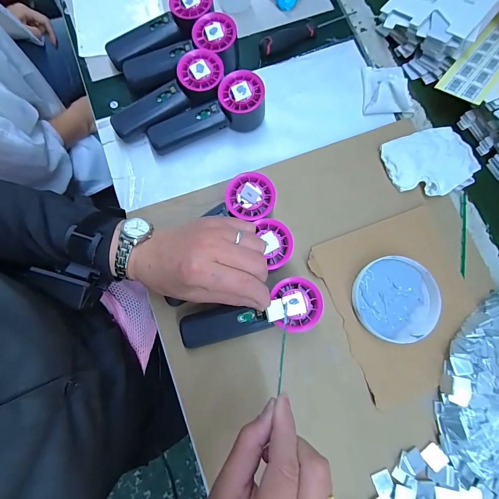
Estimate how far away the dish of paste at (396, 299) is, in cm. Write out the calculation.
Opposite edges: (351, 299), (441, 299)
Physical size: about 11.0 cm
Size in pixels = 441 - 351 = 90 px
Focal length: about 300 px
Distance = focal length * physical size / size in pixels = 300 * 11.0 / 90 = 36.7 cm
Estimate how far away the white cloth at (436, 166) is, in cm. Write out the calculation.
Opposite edges: (388, 177), (471, 149)
Physical size: about 11.8 cm
Size in pixels = sqrt((471 - 388)^2 + (177 - 149)^2) = 88 px
Distance = focal length * physical size / size in pixels = 300 * 11.8 / 88 = 40.2 cm
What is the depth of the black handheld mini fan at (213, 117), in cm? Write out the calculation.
Opposite edges: (158, 154), (263, 82)
Physical size: about 16.5 cm
Size in pixels = sqrt((263 - 158)^2 + (154 - 82)^2) = 127 px
Distance = focal length * physical size / size in pixels = 300 * 16.5 / 127 = 39.0 cm
